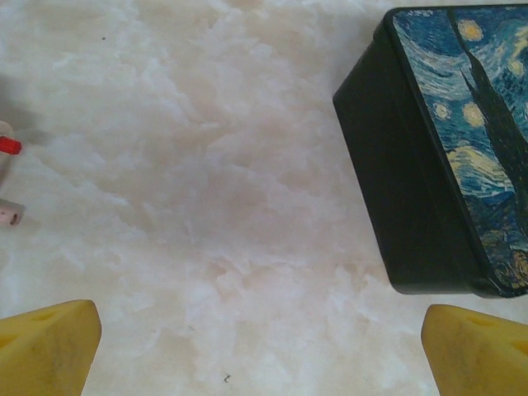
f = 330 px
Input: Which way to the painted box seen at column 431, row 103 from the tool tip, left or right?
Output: right
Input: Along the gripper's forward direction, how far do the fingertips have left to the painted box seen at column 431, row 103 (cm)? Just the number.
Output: 11.9
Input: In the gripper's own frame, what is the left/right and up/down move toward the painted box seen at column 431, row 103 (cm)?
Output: right 9.6, up 4.1
